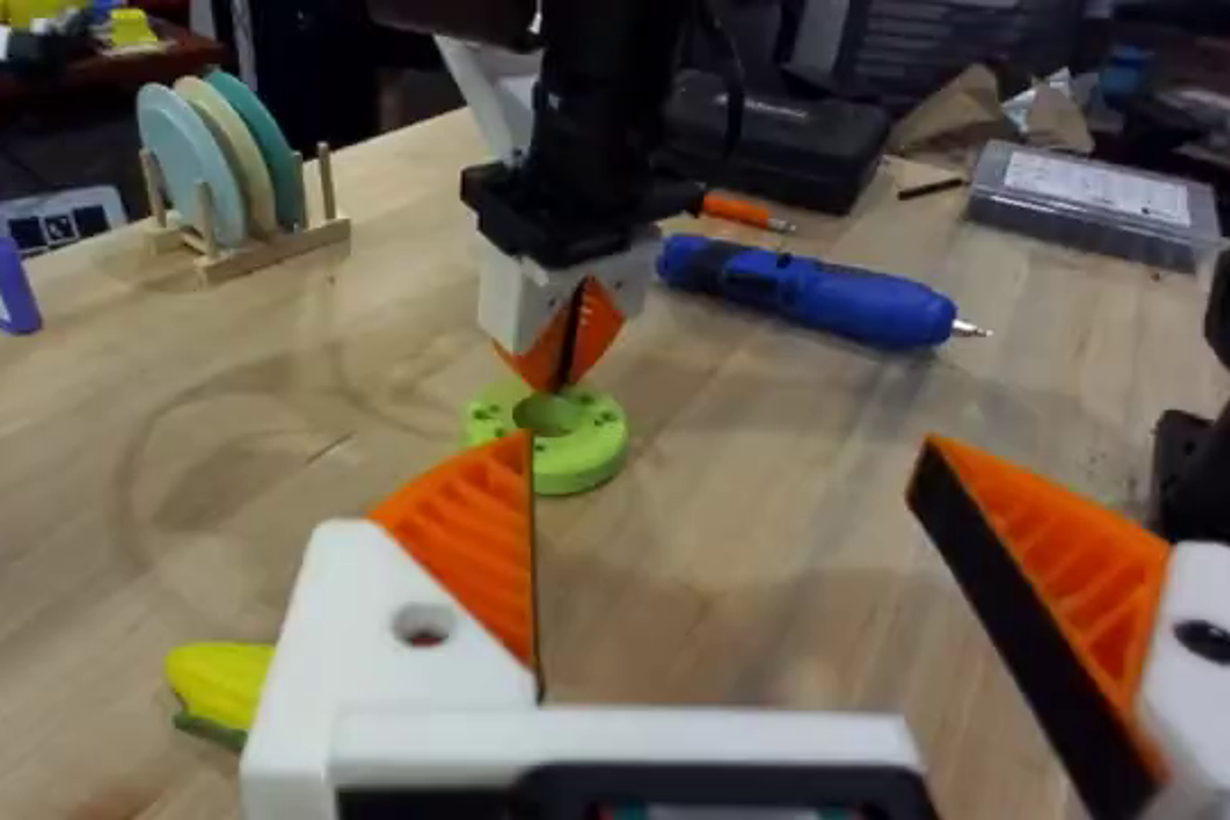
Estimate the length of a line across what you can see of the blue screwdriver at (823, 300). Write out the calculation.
True size ≈ 4.5 cm
Endpoints: (817, 329), (831, 265)
Size in pixels = √((831 − 817)² + (329 − 265)²) = 66 px
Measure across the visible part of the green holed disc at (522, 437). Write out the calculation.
True size ≈ 8.4 cm
Endpoints: (466, 434), (625, 445)
Size in pixels = √((625 − 466)² + (445 − 434)²) = 159 px
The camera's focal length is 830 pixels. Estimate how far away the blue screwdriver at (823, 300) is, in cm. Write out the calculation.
Distance = focal length × true size ÷ size in pixels = 830 × 4.5 ÷ 66 = 56.6 cm
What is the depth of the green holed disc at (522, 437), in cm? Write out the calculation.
Distance = focal length × true size ÷ size in pixels = 830 × 8.4 ÷ 159 = 43.8 cm
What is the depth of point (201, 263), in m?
0.577
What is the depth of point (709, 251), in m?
0.597
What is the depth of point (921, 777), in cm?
10.2
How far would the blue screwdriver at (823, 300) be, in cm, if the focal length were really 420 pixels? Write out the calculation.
Distance = focal length × true size ÷ size in pixels = 420 × 4.5 ÷ 66 = 28.6 cm
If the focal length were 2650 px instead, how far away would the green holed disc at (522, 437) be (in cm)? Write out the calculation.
Distance = focal length × true size ÷ size in pixels = 2650 × 8.4 ÷ 159 = 140.0 cm
